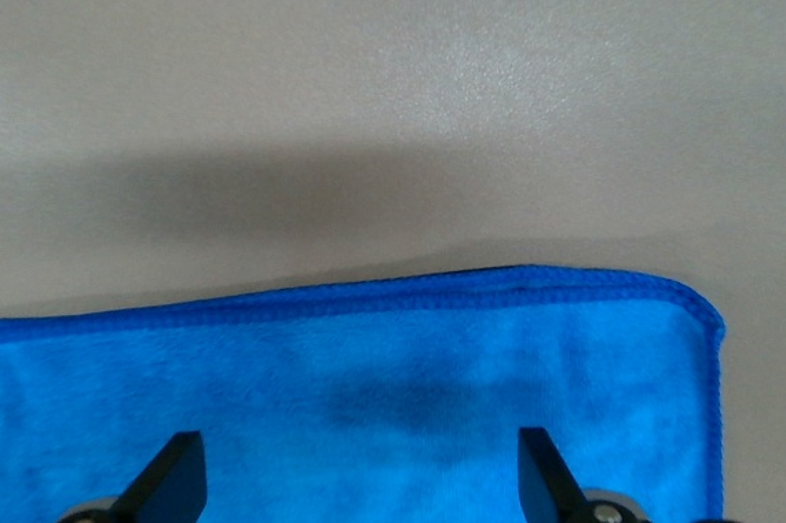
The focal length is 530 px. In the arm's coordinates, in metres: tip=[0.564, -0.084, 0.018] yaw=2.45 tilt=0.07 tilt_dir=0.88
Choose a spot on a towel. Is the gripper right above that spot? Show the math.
Towel: at (358, 409)
Spot straight below the gripper: (365, 404)
Gap right in the picture: about -0.002 m
Gap up in the picture: about -0.002 m
Picture right, in the arm's axes = (cos(yaw), sin(yaw)) = (cos(2.45), sin(2.45)) = (-0.770, 0.638)
Picture up, in the arm's axes = (-sin(yaw), cos(yaw)) = (-0.638, -0.770)
Move = gap right * picture right + gap up * picture up = -0.002 * (-0.770, 0.638) + (-0.002) * (-0.638, -0.770) = (0.003, 0.000) m
New position = tip + move = (0.564, -0.084) + (0.003, 0.000) = (0.567, -0.084) m
Distance to move = sqrt(0.003^2 + 0.000^2) = 0.003 m
Lined up (within 0.02 m)? 0.003 < 0.02, so yes
